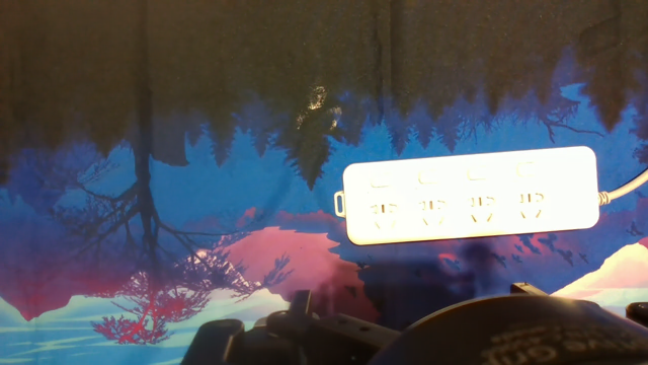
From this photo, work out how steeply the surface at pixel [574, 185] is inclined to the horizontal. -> Approx. 3 deg.
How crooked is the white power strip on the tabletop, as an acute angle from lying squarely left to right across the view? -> Approx. 4 deg.
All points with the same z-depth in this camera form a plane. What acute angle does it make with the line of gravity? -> Approx. 88 deg.
